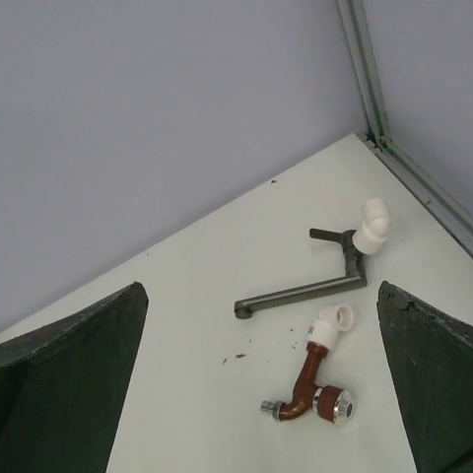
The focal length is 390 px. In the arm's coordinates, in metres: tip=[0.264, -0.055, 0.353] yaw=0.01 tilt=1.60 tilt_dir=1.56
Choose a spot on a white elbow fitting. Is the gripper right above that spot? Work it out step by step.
White elbow fitting: at (336, 319)
Where the gripper would land: (402, 469)
Gap right in the picture ≈ -0.036 m
Gap up in the picture ≈ 0.157 m
Picture right, in the arm's axes = (cos(yaw), sin(yaw)) = (cos(0.01), sin(0.01)) = (1.000, 0.010)
Picture up, in the arm's axes = (-sin(yaw), cos(yaw)) = (-0.010, 1.000)
Move = gap right * picture right + gap up * picture up = -0.036 * (1.000, 0.010) + 0.157 * (-0.010, 1.000) = (-0.038, 0.157) m
Goal = tip + move = (0.264, -0.055) + (-0.038, 0.157) = (0.226, 0.102) m
Length of the move = sqrt((-0.038)^2 + 0.157^2) = 0.162 m
Lined up (within 0.02 m)? 0.162 >= 0.02, so no
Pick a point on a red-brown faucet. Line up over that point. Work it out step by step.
Red-brown faucet: at (332, 403)
Where the gripper would land: (402, 469)
Gap right in the picture ≈ -0.054 m
Gap up in the picture ≈ 0.062 m
Picture right, in the arm's axes = (cos(yaw), sin(yaw)) = (cos(0.01), sin(0.01)) = (1.000, 0.010)
Picture up, in the arm's axes = (-sin(yaw), cos(yaw)) = (-0.010, 1.000)
Move = gap right * picture right + gap up * picture up = -0.054 * (1.000, 0.010) + 0.062 * (-0.010, 1.000) = (-0.055, 0.061) m
Goal = tip + move = (0.264, -0.055) + (-0.055, 0.061) = (0.209, 0.006) m
Length of the move = sqrt((-0.055)^2 + 0.061^2) = 0.082 m
Lined up before the move (within 0.02 m)? 0.082 >= 0.02, so no
